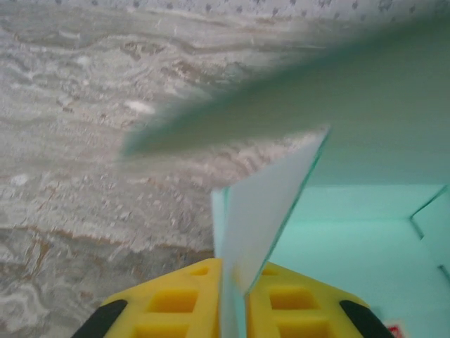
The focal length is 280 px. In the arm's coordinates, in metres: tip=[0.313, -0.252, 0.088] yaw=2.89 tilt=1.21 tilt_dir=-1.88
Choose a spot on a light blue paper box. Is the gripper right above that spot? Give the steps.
Light blue paper box: pixel (366, 232)
Where the gripper would land: (215, 329)
Offset right in the picture ≈ 0.104 m
Offset up in the picture ≈ 0.062 m
Picture right, in the arm's axes = (cos(yaw), sin(yaw)) = (cos(2.89), sin(2.89)) = (-0.969, 0.249)
Picture up, in the arm's axes = (-sin(yaw), cos(yaw)) = (-0.249, -0.969)
Move = offset right × picture right + offset up × picture up = 0.104 × (-0.969, 0.249) + 0.062 × (-0.249, -0.969) = (-0.116, -0.034) m
Goal = tip + move = (0.313, -0.252) + (-0.116, -0.034) = (0.197, -0.286) m
Length of the move = √((-0.116)² + (-0.034)²) = 0.121 m
Lined up (within 0.02 m)? 0.121 ≥ 0.02, so no
